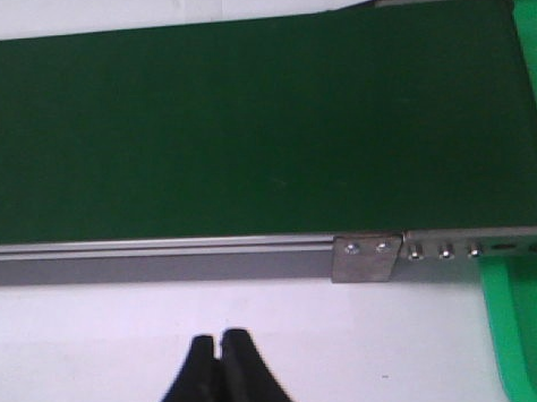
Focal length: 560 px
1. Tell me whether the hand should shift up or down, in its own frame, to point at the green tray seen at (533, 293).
down
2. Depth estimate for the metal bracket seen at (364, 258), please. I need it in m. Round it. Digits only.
0.30
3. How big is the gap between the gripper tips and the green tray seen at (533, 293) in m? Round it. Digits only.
0.27
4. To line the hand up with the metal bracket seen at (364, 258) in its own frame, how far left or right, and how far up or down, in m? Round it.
0.08 to the right, then 0.05 down
